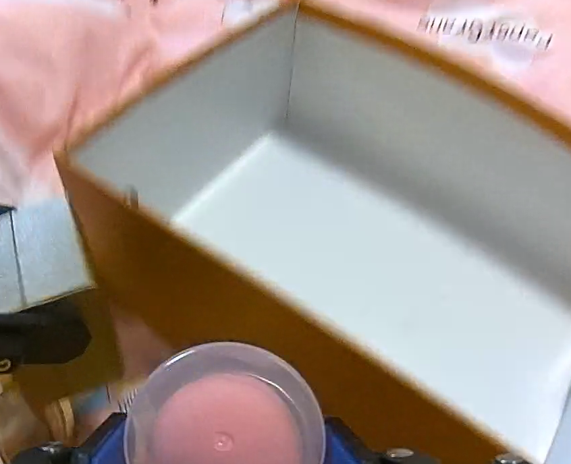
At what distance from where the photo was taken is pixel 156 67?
0.445 m

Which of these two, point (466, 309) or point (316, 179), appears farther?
point (316, 179)

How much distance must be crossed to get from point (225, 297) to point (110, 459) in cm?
10.3

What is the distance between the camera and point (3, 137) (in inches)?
12.22

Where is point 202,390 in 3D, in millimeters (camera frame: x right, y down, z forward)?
(-20, 38, 118)

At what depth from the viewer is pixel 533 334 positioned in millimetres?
308

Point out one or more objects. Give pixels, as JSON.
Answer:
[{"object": "clear-lidded pink container", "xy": [226, 440]}]

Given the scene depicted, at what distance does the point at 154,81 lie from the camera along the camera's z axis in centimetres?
25.9

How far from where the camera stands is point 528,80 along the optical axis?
1.597ft

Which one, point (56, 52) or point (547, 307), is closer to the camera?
point (547, 307)

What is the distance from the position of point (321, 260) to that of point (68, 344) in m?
0.208

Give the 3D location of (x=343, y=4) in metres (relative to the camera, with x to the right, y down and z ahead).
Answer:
(0.075, -0.276, 0.566)

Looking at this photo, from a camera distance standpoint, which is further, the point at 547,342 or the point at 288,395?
the point at 547,342

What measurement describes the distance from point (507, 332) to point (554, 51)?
14.22 inches

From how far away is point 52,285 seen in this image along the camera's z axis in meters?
0.153

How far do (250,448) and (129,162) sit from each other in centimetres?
20.0

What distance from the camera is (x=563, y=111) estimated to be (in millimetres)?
446

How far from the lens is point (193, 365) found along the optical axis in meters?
0.120
